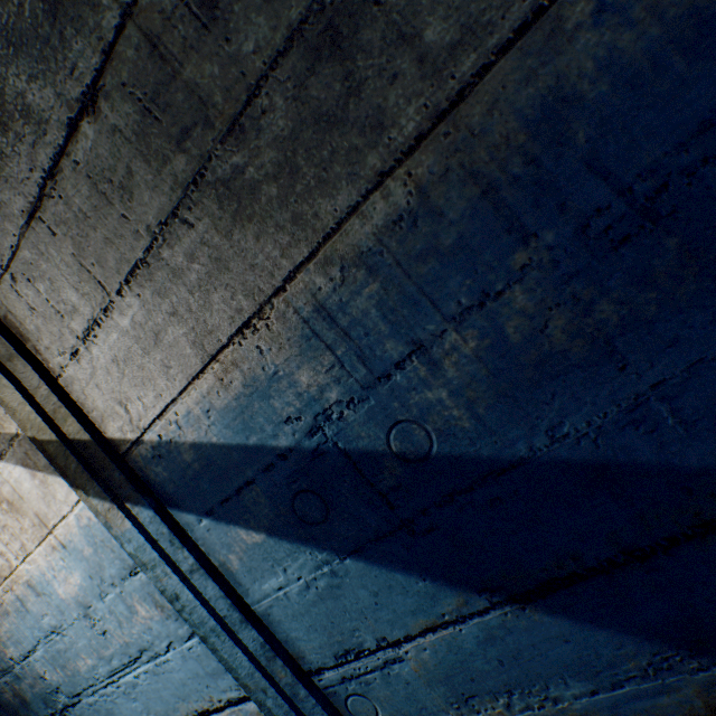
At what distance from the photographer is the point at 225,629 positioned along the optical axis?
46.9 inches

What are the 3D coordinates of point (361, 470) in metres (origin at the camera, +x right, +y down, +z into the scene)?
(0.01, 0.30, 0.95)

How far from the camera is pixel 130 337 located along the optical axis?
41.9 inches

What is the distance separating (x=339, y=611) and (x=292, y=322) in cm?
89

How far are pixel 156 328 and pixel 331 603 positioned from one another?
978 mm

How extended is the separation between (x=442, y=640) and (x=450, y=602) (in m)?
0.14

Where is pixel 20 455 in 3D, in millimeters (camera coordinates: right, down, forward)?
(-1291, 375, 1370)

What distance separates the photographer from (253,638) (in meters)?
1.19

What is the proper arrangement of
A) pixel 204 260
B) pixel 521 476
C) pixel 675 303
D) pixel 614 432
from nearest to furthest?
pixel 675 303
pixel 614 432
pixel 521 476
pixel 204 260

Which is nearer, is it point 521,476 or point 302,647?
point 521,476

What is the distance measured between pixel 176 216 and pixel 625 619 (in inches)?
57.9

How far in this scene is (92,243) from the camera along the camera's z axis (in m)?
1.01

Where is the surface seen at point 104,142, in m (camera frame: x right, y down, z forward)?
(-0.65, -0.55, 0.91)

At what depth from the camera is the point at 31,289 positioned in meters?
1.12

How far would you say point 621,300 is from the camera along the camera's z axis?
2.25 ft

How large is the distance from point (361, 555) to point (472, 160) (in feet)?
3.35

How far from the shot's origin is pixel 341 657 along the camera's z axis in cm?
114

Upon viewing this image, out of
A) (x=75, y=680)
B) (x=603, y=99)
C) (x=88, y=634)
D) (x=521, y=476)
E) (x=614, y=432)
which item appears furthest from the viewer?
(x=75, y=680)

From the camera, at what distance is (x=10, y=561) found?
5.22 feet

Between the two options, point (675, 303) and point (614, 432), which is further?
point (614, 432)

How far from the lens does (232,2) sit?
75 centimetres

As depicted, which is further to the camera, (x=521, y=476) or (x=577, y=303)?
(x=521, y=476)

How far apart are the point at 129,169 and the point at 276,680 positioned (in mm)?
1627
